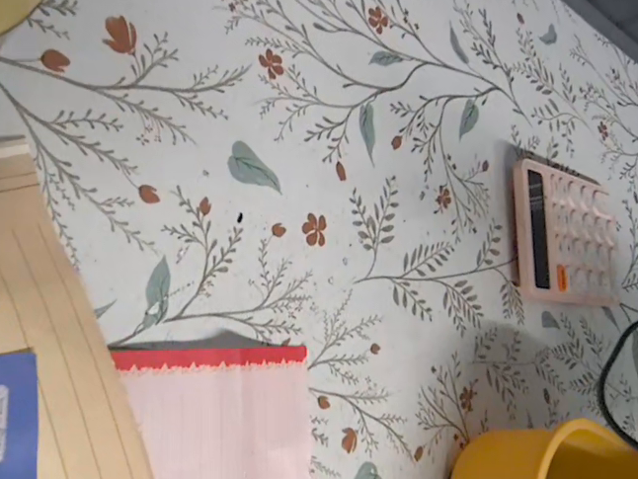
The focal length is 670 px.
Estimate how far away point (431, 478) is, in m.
0.365
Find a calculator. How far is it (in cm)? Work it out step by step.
Pixel: (562, 219)
Endpoints: (565, 169), (567, 303)
Apparent size = √((567 - 565)² + (303 - 169)²) = 134 px
Real size ≈ 8.9 cm
Distance = focal length × real size / apparent size = 670 × 8.9 / 134 = 44.5 cm
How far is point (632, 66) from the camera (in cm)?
58.9
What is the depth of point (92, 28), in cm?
27.4
